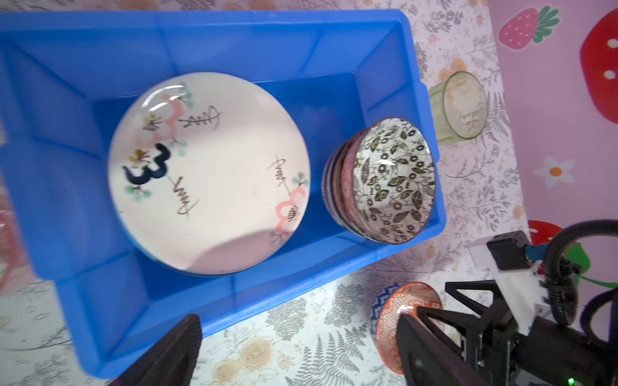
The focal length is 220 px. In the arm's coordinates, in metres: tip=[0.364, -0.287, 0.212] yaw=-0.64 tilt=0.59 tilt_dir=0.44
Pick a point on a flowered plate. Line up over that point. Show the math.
Flowered plate: pixel (209, 164)
Where the gripper would land: (255, 258)
Gap right in the image ~ -0.051 m
Gap up in the image ~ 0.098 m
Image right, in the arm's axes = (cos(yaw), sin(yaw)) = (cos(-0.64), sin(-0.64)) = (0.802, -0.597)
Image up, in the arm's axes = (-sin(yaw), cos(yaw)) = (0.597, 0.802)
Move = gap right * image right + gap up * image up = -0.051 * (0.802, -0.597) + 0.098 * (0.597, 0.802) = (0.018, 0.109) m
Target = tip + move = (0.364, -0.287) + (0.018, 0.109) = (0.382, -0.178) m
Length of the move = sqrt(0.018**2 + 0.109**2) = 0.110 m
Lined up before moving (within 0.02 m)? 0.110 >= 0.02, so no
